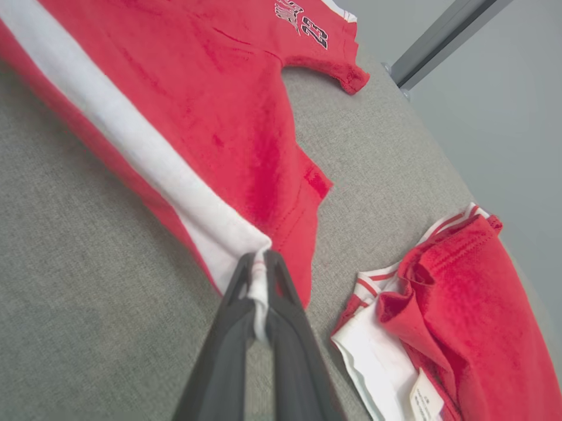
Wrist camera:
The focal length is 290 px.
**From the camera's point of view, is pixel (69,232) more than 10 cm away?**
yes

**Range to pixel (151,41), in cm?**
18.6

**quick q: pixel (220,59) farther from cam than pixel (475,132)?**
no

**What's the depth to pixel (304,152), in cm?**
22.5

